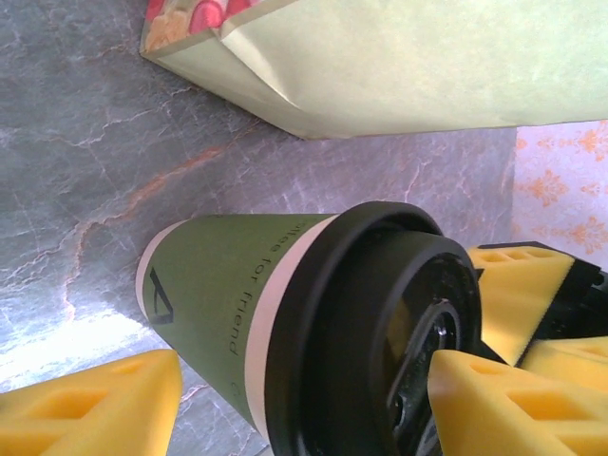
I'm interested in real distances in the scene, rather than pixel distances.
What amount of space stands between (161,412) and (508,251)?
162mm

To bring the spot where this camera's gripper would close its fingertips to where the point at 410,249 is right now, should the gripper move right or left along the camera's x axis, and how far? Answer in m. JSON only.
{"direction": "right", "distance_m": 0.027}

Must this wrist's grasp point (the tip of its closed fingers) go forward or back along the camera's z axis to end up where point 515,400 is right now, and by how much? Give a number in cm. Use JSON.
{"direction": "back", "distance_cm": 2.4}

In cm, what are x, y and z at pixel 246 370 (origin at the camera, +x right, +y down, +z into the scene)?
(-1.3, 3.5, 9.3)

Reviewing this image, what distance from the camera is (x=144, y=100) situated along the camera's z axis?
163 mm

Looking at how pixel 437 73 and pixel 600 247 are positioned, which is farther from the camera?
pixel 600 247

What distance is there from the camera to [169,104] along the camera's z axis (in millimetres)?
171

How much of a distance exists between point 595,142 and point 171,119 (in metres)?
0.619

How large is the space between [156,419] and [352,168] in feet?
0.742

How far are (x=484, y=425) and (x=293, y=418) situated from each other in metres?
0.039

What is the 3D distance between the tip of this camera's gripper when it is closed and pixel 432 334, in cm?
3.9

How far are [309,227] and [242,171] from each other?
0.109 m

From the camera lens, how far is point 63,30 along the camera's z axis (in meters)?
0.138

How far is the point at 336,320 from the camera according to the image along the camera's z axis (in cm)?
8.7

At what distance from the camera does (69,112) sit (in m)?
0.143

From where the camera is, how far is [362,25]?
0.102m

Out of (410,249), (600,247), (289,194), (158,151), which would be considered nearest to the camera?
(410,249)

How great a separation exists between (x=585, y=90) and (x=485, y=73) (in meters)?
0.028

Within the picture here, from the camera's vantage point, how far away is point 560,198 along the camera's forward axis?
584 millimetres

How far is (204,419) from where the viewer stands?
0.677ft

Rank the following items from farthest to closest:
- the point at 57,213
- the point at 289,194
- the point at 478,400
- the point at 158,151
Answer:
1. the point at 289,194
2. the point at 158,151
3. the point at 57,213
4. the point at 478,400

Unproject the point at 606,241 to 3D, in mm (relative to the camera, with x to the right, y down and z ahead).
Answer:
(461, 19, 555)

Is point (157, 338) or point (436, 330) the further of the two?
point (157, 338)

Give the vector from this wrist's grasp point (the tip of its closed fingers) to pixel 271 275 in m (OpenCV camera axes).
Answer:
(-0.008, -0.023, 0.004)

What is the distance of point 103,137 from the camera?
6.01 inches

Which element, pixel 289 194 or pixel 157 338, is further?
pixel 289 194

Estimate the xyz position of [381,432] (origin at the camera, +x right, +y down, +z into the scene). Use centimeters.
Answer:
(1.7, 4.3, 7.9)
